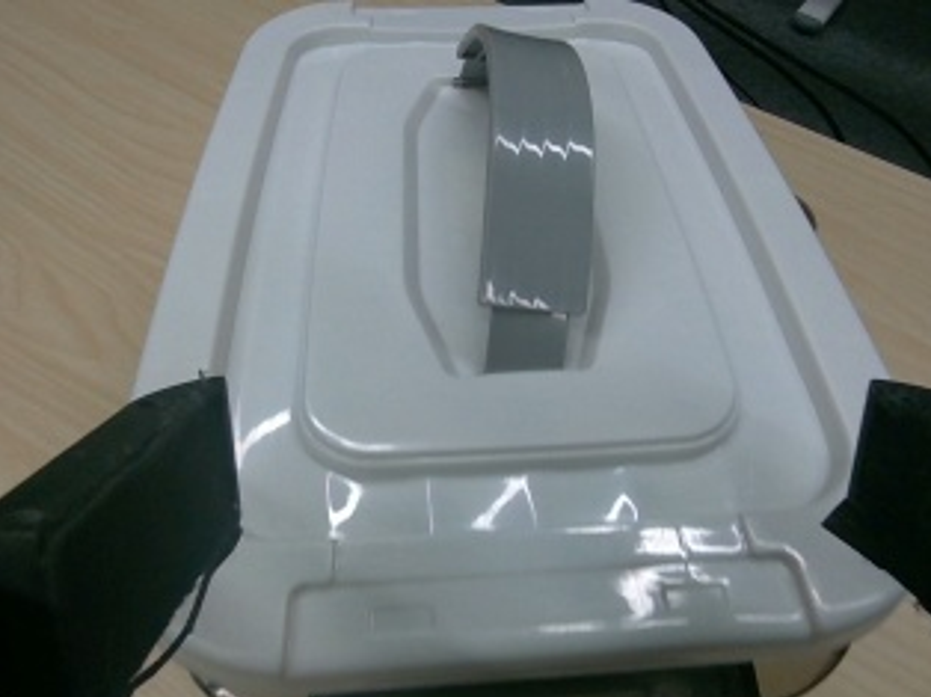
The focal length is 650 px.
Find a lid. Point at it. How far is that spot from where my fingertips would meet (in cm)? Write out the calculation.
Where the fingertips would meet: pixel (533, 393), depth ≈ 11.2 cm
Lid: pixel (541, 517), depth ≈ 15.7 cm
Forward = object depth − fingertip depth = 15.7 − 11.2 = 4.5 cm
Right of the fingertips ≈ 0.6 cm
Down from the fingertips ≈ 3.3 cm
Straight-line distance = √(forward² + right² + down²) = √(4.5² + 0.6² + 3.3²) = 5.6 cm
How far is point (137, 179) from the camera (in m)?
0.379
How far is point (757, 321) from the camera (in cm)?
19.2
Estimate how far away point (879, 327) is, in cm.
33.8
